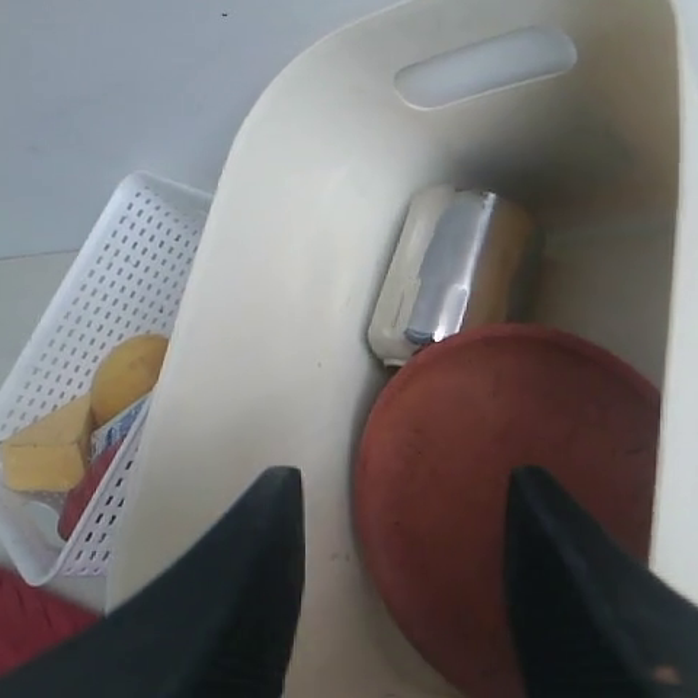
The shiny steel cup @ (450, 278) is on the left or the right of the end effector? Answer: Confirmed: right.
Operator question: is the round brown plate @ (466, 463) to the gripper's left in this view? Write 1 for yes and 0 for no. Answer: 0
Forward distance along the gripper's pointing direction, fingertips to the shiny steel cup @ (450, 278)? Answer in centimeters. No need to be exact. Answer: Still 19 centimeters.
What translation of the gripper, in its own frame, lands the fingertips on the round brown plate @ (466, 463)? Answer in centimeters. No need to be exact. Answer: Go 3 centimeters right, 8 centimeters down and 15 centimeters forward.
